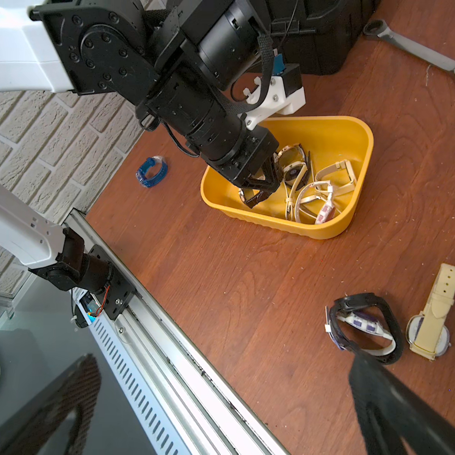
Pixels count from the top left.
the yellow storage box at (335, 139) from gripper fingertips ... 37 cm
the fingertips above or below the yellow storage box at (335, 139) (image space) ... below
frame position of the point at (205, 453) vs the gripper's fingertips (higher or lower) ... lower
